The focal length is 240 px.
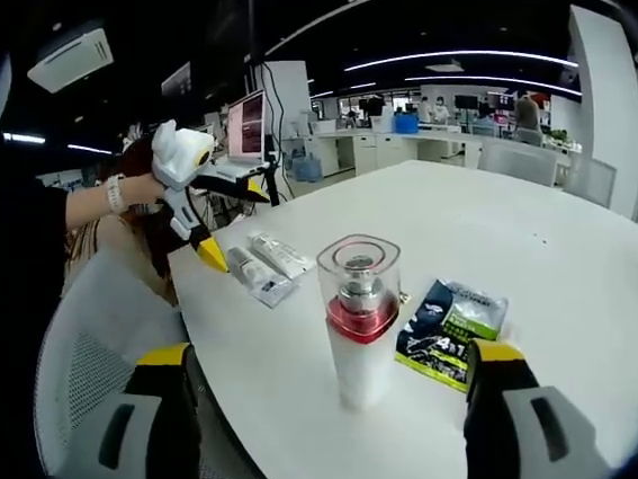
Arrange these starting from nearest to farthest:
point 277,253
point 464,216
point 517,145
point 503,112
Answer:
point 277,253 → point 464,216 → point 517,145 → point 503,112

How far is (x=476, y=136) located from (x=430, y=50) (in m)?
2.700

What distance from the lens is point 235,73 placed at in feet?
1.623

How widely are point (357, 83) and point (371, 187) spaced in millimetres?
5367

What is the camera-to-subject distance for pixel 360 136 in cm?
287.3

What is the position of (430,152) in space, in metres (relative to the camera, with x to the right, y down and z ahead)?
(1.516, -1.198, 2.851)

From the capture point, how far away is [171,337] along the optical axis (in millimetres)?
291

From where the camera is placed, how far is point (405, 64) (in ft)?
13.491

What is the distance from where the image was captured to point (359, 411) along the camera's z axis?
179 mm

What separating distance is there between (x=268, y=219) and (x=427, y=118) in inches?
214.29

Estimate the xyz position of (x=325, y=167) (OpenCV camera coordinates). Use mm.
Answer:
(104, -1185, 3784)

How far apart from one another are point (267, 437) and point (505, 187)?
36.37 inches

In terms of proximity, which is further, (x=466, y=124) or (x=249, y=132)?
(x=466, y=124)

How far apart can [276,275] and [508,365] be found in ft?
1.211

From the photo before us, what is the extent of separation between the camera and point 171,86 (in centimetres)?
120.9

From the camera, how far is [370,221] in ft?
1.750

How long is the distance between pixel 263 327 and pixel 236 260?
6.33 inches

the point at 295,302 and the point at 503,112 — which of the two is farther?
the point at 503,112

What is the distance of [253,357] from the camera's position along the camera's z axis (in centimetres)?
25.5

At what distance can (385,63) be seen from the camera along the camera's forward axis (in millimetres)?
4138

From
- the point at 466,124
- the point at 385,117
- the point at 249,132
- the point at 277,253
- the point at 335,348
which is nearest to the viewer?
the point at 335,348

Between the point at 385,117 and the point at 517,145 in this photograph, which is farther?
the point at 385,117

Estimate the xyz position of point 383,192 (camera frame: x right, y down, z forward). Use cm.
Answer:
(19.6, -14.6, 70.2)
